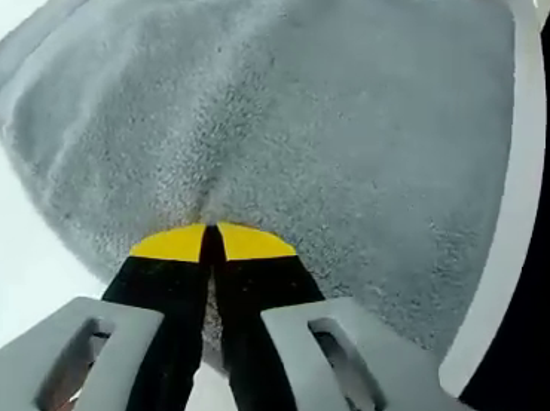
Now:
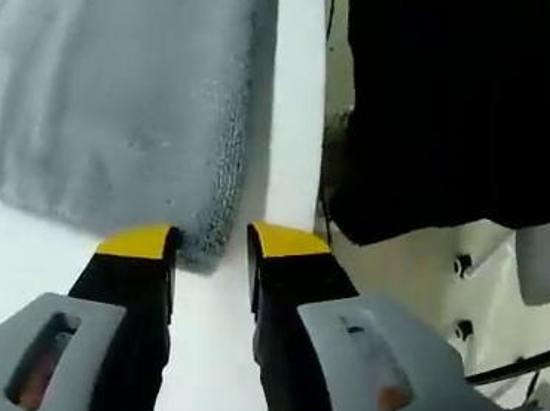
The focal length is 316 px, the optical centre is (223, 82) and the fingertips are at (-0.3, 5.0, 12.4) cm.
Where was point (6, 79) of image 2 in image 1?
[119, 63]
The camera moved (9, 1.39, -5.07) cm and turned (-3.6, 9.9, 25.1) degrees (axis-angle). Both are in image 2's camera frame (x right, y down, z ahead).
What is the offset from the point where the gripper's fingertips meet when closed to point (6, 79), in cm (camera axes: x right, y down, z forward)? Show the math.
In image 1: (119, 63)
Lens distortion: too large to triangulate
Depth ≈ 22.5 cm
Right of the camera ≈ -18.6 cm
Down from the camera ≈ -0.3 cm
Offset = (right, down, depth) − fingertips = (-18.6, -0.3, 22.5) − (-0.3, 5.0, 12.4) = (-18.3, -5.3, 10.1) cm
Between the fingers? no
